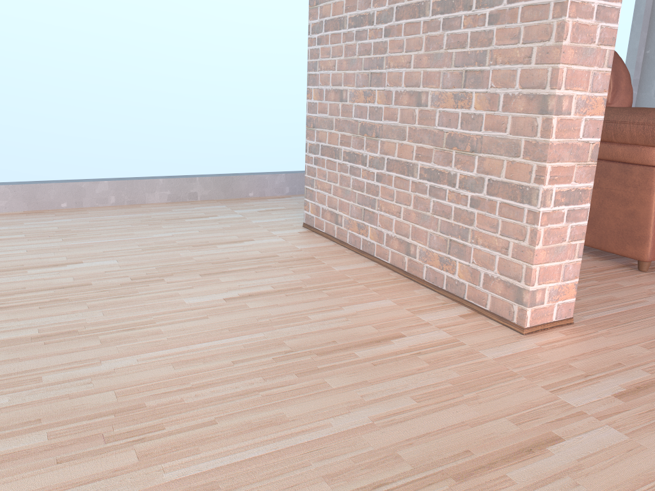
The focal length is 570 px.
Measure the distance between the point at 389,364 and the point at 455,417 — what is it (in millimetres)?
256

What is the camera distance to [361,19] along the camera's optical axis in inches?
85.4

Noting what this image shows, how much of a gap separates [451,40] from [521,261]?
2.34 ft

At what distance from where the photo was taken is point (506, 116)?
5.19 feet

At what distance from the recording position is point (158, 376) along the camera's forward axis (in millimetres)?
1303

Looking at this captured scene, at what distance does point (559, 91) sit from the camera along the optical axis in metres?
1.43

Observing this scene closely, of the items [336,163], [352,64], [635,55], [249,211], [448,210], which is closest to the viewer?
[448,210]

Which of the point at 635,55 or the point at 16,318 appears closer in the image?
the point at 16,318

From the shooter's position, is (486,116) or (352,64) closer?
(486,116)

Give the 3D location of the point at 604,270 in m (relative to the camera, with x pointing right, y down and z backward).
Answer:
(1.10, 0.10, -2.24)

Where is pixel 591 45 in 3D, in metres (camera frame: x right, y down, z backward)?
(0.68, -0.51, -1.45)

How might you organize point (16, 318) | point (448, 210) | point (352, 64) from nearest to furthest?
point (16, 318) → point (448, 210) → point (352, 64)

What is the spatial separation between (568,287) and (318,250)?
3.42 feet

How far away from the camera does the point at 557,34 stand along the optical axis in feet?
4.62

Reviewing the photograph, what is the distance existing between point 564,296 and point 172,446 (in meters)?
1.17

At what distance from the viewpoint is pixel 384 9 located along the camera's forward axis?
6.68 ft

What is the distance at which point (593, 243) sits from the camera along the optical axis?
237 cm

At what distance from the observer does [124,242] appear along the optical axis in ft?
7.87

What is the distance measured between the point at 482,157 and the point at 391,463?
99 centimetres

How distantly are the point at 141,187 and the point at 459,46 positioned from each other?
207cm

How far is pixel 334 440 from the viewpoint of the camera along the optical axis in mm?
1083

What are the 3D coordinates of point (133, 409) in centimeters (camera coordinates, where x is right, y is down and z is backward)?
(-40, 34, -116)

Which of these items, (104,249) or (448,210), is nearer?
(448,210)
